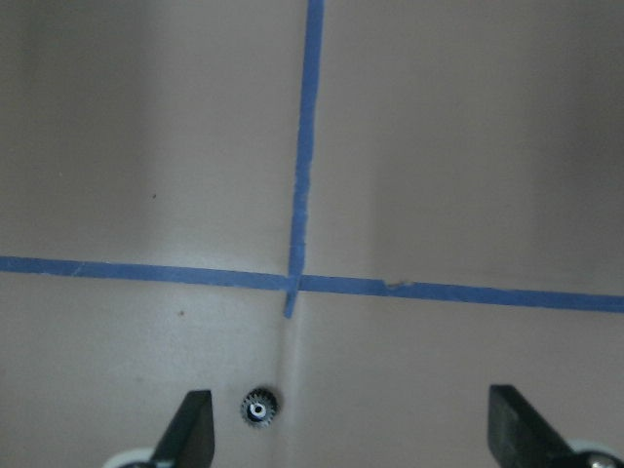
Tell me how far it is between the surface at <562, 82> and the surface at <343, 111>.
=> Close to 12.9 cm.
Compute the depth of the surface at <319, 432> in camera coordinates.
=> 28.3 cm, roughly.
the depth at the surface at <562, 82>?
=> That's 26.5 cm.
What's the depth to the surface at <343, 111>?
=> I'd estimate 27.5 cm.
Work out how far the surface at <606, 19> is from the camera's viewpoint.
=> Looks like 26.2 cm.
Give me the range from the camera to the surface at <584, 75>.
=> It's roughly 26.4 cm from the lens.
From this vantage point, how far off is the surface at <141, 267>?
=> Approximately 28.7 cm.
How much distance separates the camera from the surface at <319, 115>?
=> I'd estimate 27.6 cm.
